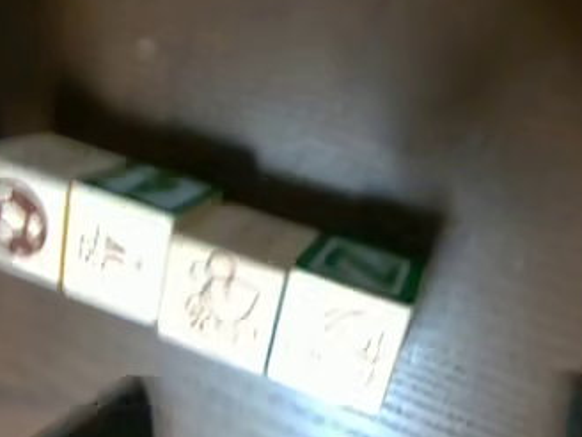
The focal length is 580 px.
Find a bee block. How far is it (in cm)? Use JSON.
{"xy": [133, 201], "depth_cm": 13.9}
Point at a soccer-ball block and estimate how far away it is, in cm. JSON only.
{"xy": [23, 167], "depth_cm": 14.4}
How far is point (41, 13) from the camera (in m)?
0.16
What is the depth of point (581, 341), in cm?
15.1
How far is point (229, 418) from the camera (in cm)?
18.7
